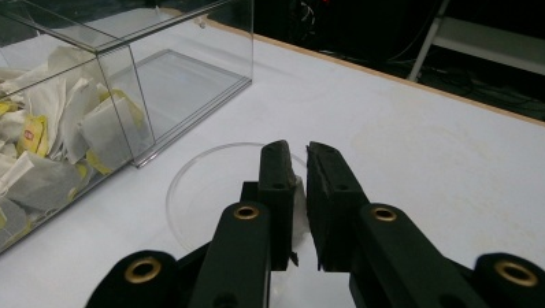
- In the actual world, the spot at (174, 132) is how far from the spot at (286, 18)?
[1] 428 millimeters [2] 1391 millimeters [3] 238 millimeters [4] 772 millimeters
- 2
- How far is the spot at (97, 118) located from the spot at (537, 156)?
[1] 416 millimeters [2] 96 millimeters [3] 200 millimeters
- 1
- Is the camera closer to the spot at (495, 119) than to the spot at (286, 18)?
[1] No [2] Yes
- 2
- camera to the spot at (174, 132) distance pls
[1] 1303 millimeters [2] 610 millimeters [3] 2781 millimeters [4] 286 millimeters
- 4
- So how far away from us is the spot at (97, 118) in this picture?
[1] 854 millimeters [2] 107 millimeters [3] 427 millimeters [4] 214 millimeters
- 4
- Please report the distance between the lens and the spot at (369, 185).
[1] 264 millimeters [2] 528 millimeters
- 1
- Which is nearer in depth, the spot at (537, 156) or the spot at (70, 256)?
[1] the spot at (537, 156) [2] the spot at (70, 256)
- 2
